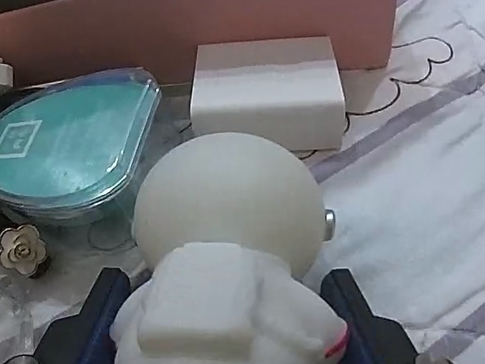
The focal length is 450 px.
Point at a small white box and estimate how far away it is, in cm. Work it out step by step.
Pixel: (277, 90)
Opposite edges: (191, 102), (342, 91)
Size in pixels = √((342 - 191)² + (102 - 91)²) = 151 px
True size ≈ 4.8 cm
Depth = focal length · true size / size in pixels = 450 · 4.8 / 151 = 14.3 cm
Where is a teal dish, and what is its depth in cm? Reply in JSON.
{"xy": [61, 153], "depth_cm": 12.8}
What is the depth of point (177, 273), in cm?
8.6
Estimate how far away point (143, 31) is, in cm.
16.1
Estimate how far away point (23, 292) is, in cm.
13.3
